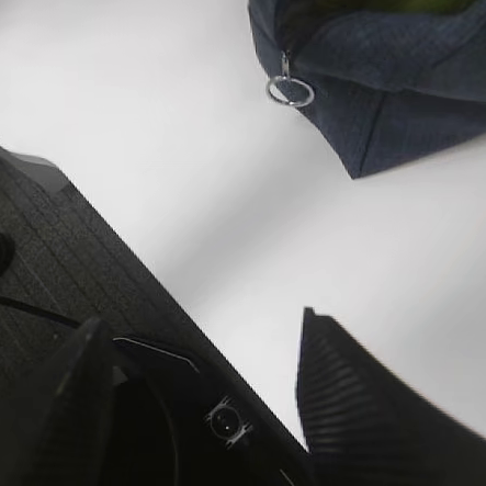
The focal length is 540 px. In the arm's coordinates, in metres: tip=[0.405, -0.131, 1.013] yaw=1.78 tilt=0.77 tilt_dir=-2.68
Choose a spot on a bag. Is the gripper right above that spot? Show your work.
Bag: pixel (406, 87)
Going straight down, the gripper lands at: (289, 393)
Error right in the picture ≈ 0.075 m
Error up in the picture ≈ 0.142 m
Picture right, in the arm's axes = (cos(yaw), sin(yaw)) = (cos(1.78), sin(1.78)) = (-0.208, 0.978)
Picture up, in the arm's axes = (-sin(yaw), cos(yaw)) = (-0.978, -0.208)
Move = error right × picture right + error up × picture up = 0.075 × (-0.208, 0.978) + 0.142 × (-0.978, -0.208) = (-0.154, 0.044) m
New position = tip + move = (0.405, -0.131) + (-0.154, 0.044) = (0.251, -0.087) m
Distance to move = √((-0.154)² + 0.044²) = 0.160 m
Lined up (within 0.02 m)? 0.160 ≥ 0.02, so no
